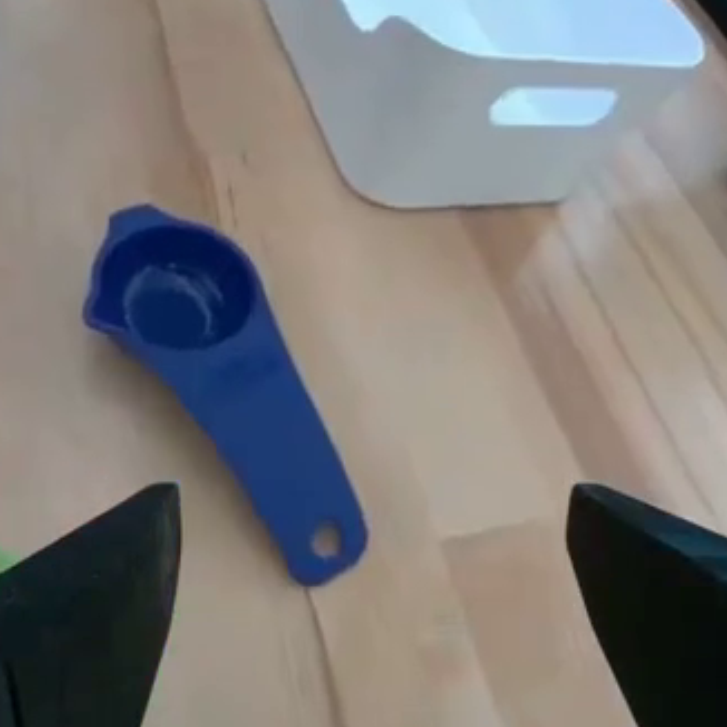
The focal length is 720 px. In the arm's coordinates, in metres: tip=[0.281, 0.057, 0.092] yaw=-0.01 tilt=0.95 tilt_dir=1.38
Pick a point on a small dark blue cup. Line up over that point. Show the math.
Small dark blue cup: pixel (195, 315)
Spot straight below the gripper: (256, 663)
Error right in the picture ≈ -0.029 m
Error up in the picture ≈ 0.110 m
Picture right, in the arm's axes = (cos(yaw), sin(yaw)) = (cos(-0.01), sin(-0.01)) = (1.000, -0.010)
Picture up, in the arm's axes = (-sin(yaw), cos(yaw)) = (0.010, 1.000)
Move = error right × picture right + error up × picture up = -0.029 × (1.000, -0.010) + 0.110 × (0.010, 1.000) = (-0.028, 0.110) m
Goal = tip + move = (0.281, 0.057) + (-0.028, 0.110) = (0.253, 0.167) m
Distance to move = √((-0.028)² + 0.110²) = 0.114 m
Lined up before the move (within 0.02 m)? 0.114 ≥ 0.02, so no
